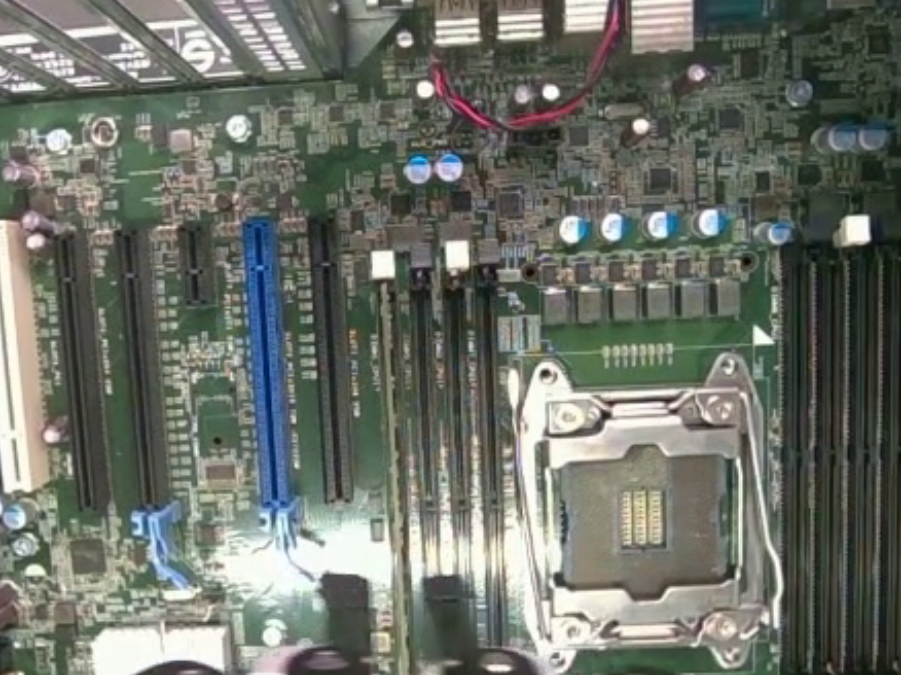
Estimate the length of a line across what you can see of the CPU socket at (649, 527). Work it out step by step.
Real size ≈ 8.3 cm
Opposite edges: (646, 389), (652, 644)
Size in the image = sqrt((652 - 646)^2 + (644 - 389)^2) = 255 px
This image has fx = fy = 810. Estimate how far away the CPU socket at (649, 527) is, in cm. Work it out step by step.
Distance = focal length * real size / size in the image = 810 * 8.3 / 255 = 26.4 cm
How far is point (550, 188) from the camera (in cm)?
25.1
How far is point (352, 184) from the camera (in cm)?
25.5
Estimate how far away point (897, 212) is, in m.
0.229
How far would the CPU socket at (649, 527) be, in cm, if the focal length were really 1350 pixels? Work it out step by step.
Distance = focal length * real size / size in the image = 1350 * 8.3 / 255 = 43.9 cm
